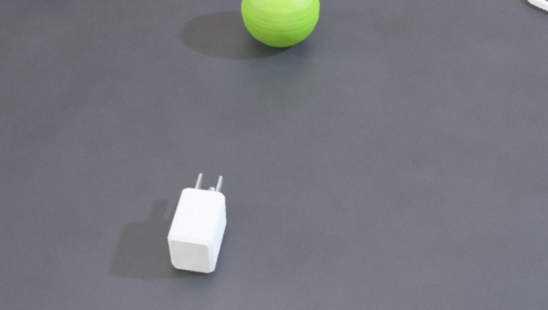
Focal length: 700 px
Input: Where along the depth axis is the surface at (x=385, y=284), counting from the camera, in cm? Answer in a sentence.
Output: I'd estimate 40.7 centimeters.
Input: depth of the surface at (x=86, y=216)
Give it in cm. Tell me briefly.
Output: Somewhere near 43.6 centimeters.
Input: What distance separates the plug seen at (x=197, y=228) from the camera, in cm? Tell me briefly.
Output: Looks like 39.1 centimeters.
Input: dist the surface at (x=105, y=271) to the plug seen at (x=197, y=228), in cm? Tell me briefly.
Output: About 6.5 centimeters.
Input: Find which of the surface at (x=267, y=5) and the surface at (x=72, y=215) lies farther from the camera. Answer in a sentence.
Output: It would be the surface at (x=267, y=5).
Input: Let me know the depth of the surface at (x=105, y=271). Give it in cm. Tell me briefly.
Output: 40.9 centimeters or so.
